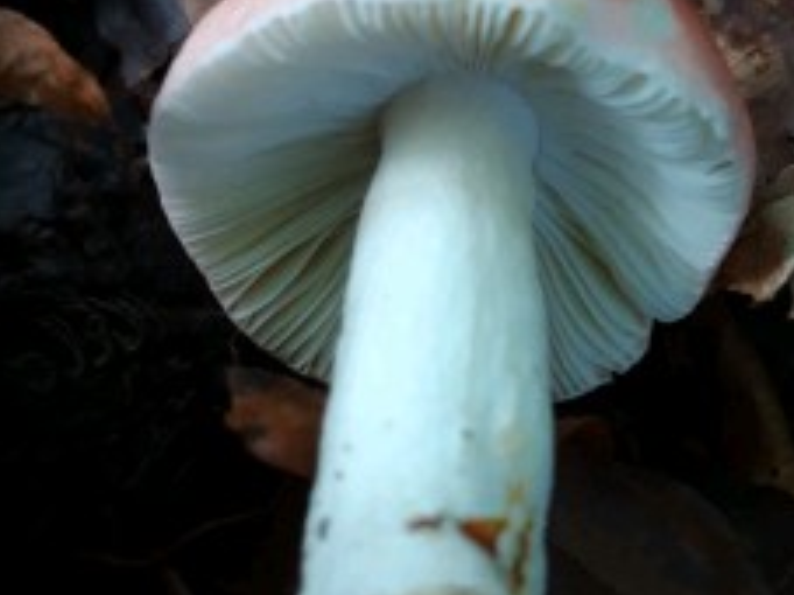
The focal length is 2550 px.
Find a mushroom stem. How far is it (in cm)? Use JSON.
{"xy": [424, 460], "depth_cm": 19.3}
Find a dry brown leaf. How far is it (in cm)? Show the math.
Pixel: (274, 418)
Edge pixels: (236, 369), (313, 474)
Size in the image = sqrt((313 - 236)**2 + (474 - 369)**2) = 130 px
True size ~ 1.2 cm
Depth = focal length * true size / size in the image = 2550 * 1.2 / 130 = 23.5 cm
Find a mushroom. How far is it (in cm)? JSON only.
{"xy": [449, 334], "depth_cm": 19.9}
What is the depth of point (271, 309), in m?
0.241
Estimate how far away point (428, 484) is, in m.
0.192
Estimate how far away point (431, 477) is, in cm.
19.2
